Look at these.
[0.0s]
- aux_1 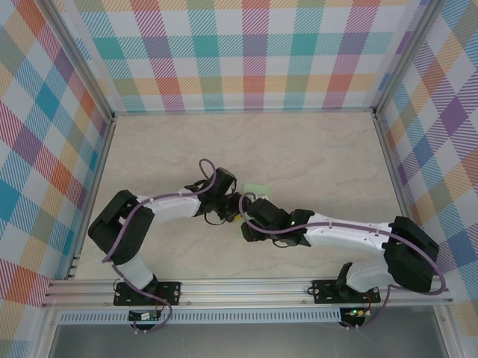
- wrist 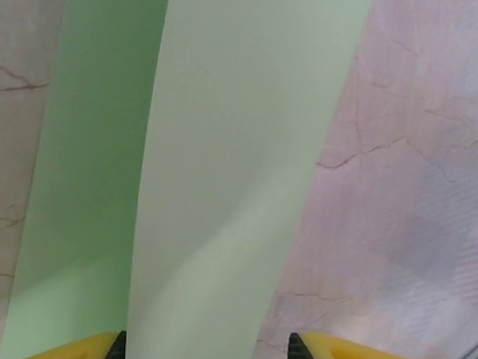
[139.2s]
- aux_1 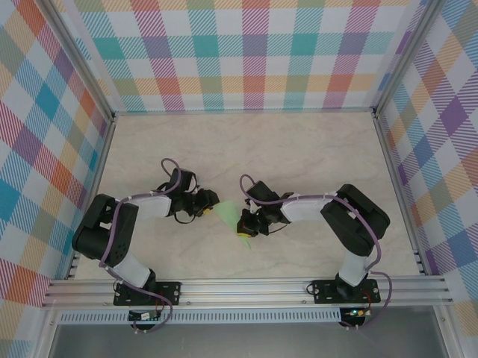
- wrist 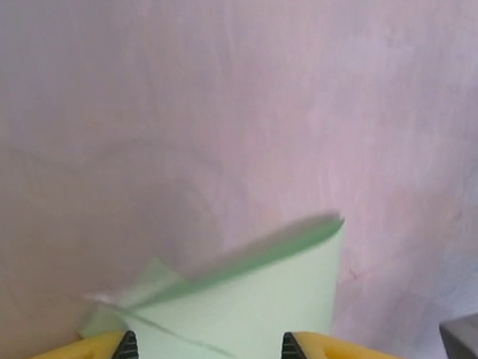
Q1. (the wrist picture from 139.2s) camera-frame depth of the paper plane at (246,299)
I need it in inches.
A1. Roughly 4.7 inches.

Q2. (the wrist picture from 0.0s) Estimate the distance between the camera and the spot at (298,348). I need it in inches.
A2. Roughly 3.5 inches.

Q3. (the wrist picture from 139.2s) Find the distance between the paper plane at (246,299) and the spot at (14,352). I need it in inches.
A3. Roughly 2.4 inches.

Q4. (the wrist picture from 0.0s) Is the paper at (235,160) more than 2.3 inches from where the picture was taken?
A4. Yes.

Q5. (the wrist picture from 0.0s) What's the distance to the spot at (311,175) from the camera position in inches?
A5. Roughly 6.6 inches.

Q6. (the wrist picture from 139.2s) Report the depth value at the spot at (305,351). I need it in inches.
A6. Roughly 3.1 inches.

